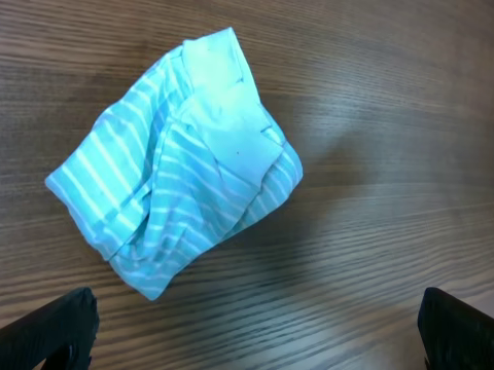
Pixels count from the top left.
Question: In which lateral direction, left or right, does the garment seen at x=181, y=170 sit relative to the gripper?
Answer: Should be left.

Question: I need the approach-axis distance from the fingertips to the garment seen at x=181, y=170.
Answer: I'd say 11.1 cm.

